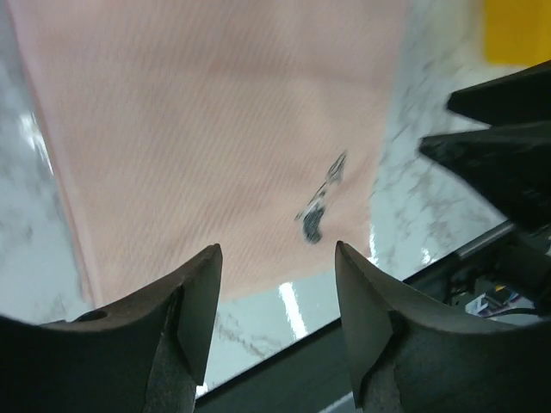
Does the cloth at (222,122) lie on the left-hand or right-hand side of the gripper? left
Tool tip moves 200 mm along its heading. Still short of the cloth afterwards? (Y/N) N
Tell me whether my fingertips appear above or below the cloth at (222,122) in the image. below
